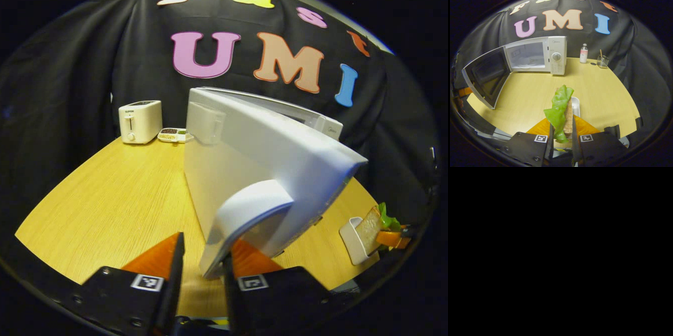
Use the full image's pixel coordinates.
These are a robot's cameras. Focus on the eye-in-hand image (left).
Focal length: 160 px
**Question:** Straight-line distance, the surface at (125, 121) to the door handle @ (240, 219) (centimetres)?
**Answer:** 53.8 centimeters.

**Question:** Is the door handle @ (240, 219) less than 10 centimeters from the camera? (Y/N)
**Answer:** Y.

**Question:** Need the closer of the surface at (80, 216) and the surface at (286, 78) to the camera.
**Answer:** The surface at (80, 216).

**Question:** Depth to the surface at (160, 53), please. (in centimetres)
**Answer:** 50.1 centimeters.

